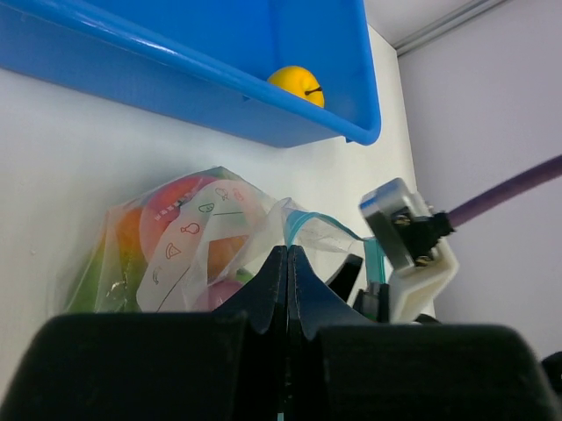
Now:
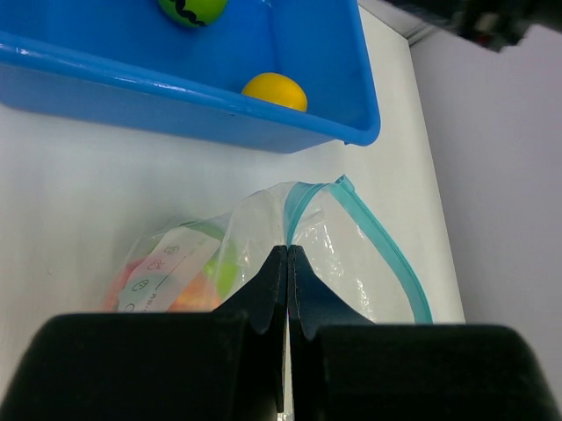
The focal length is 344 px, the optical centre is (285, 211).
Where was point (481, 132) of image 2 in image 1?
[462, 144]
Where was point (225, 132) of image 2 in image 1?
[228, 119]
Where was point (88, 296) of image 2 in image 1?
[74, 282]
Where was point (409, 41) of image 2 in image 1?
[398, 52]
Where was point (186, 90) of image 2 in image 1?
[205, 66]
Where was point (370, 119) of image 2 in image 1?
[372, 119]
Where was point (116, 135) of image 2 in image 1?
[113, 110]
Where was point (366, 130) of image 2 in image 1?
[369, 129]
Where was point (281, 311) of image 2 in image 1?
on the gripper
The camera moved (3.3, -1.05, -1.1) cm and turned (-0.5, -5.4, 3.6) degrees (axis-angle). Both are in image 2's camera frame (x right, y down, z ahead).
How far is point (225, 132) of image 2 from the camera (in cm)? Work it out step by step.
In image 1: (228, 119)
Lens distortion: small
Corrected for the turn = (228, 119) rotated by (0.5, 5.4, -3.6) degrees = (255, 120)
Shift in x = 255 - 225 = 30 px
Pixels from centre = 255 - 285 = -30 px
Depth = (focal length * move right - pixels from centre * move ahead) / shift = (344 * 3.3 - (-30) * (-1.1)) / 30 = (1135.2 - 33) / 30 = 1102.2 / 30 = 36.7 cm
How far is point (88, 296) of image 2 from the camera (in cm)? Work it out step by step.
In image 1: (74, 282)
Lens distortion: small
Corrected for the turn = (74, 282) rotated by (0.5, 5.4, -3.6) degrees = (121, 287)
Shift in x = 121 - 88 = 33 px
Pixels from centre = 121 - 285 = -164 px
Depth = (focal length * move right - pixels from centre * move ahead) / shift = (344 * 3.3 - (-164) * (-1.1)) / 33 = (1135.2 - 180.4) / 33 = 954.8 / 33 = 28.9 cm
